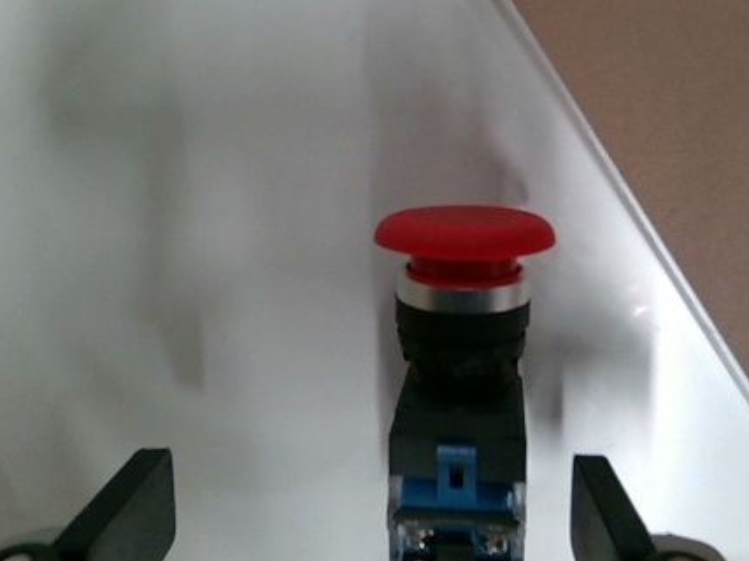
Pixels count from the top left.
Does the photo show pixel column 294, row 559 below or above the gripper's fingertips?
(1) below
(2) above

1

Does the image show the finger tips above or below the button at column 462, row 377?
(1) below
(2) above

1

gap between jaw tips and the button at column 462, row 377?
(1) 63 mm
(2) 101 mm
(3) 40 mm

3

